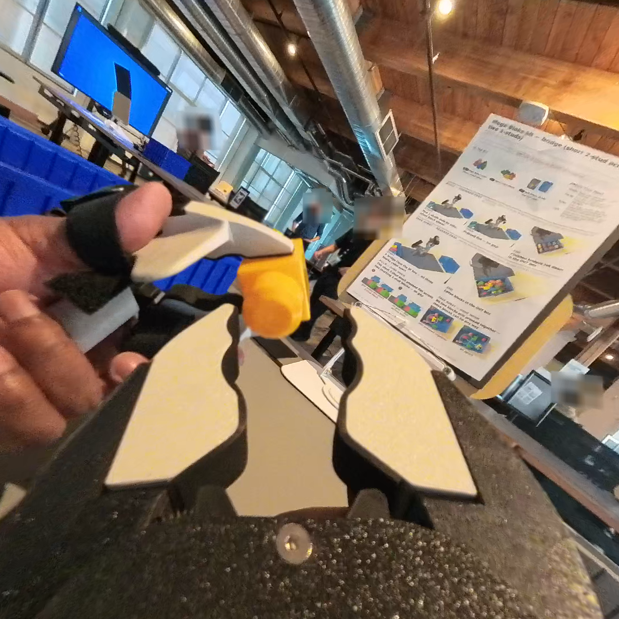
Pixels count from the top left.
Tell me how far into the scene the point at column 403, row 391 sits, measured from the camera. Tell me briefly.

About 8.6 cm from the camera.

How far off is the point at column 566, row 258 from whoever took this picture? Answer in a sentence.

Its depth is about 52.1 cm.

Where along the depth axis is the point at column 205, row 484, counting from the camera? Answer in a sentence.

The depth is 6.4 cm.

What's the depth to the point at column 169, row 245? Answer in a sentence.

It's roughly 13.9 cm from the lens.

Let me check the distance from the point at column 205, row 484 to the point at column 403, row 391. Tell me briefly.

Roughly 5.6 cm in a straight line.

